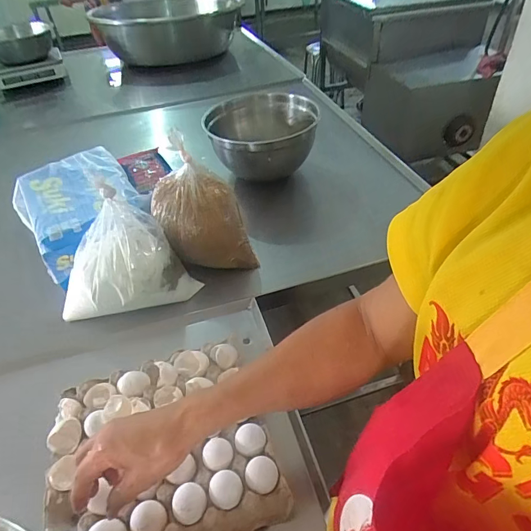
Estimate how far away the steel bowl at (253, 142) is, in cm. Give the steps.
Edge pixels: (201, 119), (319, 119)
Actual span ≈ 33.7 cm
Apparent span = 319 − 201 = 118 px
Focal length ≈ 390 px
Depth = focal length × actual span ÷ apparent span = 390 × 33.7 ÷ 118 = 111.4 cm
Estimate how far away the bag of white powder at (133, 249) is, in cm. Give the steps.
Edge pixels: (99, 178), (99, 317)
Actual span ≈ 26.1 cm
Apparent span = 317 − 178 = 139 px
Depth = focal length × actual span ÷ apparent span = 390 × 26.1 ÷ 139 = 73.2 cm
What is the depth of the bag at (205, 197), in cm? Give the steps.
Edge pixels: (170, 130), (255, 268)
Actual span ≈ 33.1 cm
Apparent span = √((255 − 170)² + (268 − 130)²) = 162 px
Depth = focal length × actual span ÷ apparent span = 390 × 33.1 ÷ 162 = 79.7 cm
